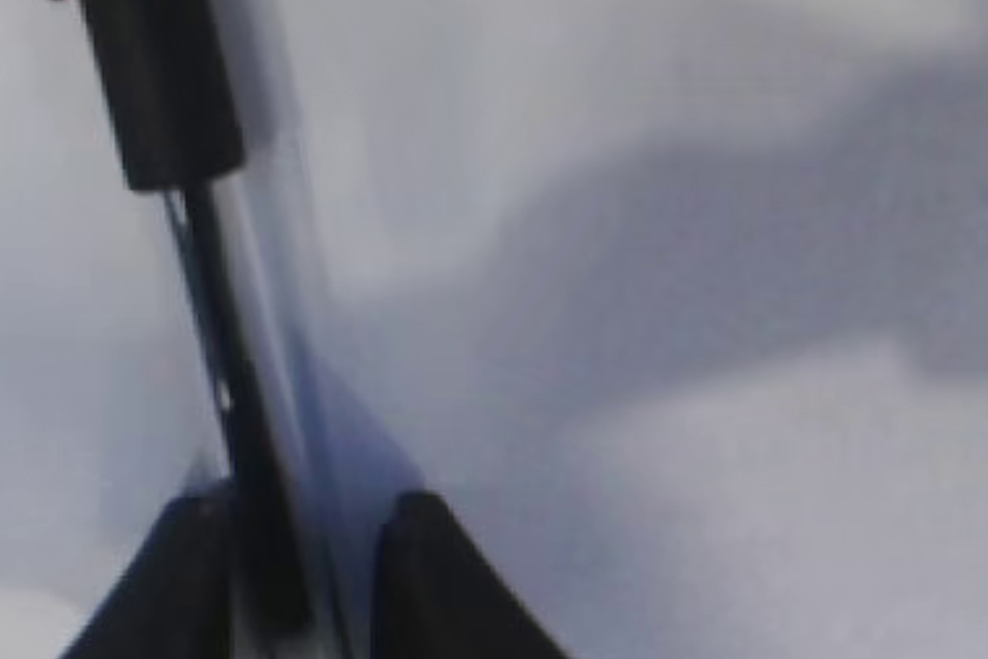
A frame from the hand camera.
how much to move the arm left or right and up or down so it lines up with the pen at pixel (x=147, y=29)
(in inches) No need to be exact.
0 in to the left and 2 in up in the gripper's own frame.

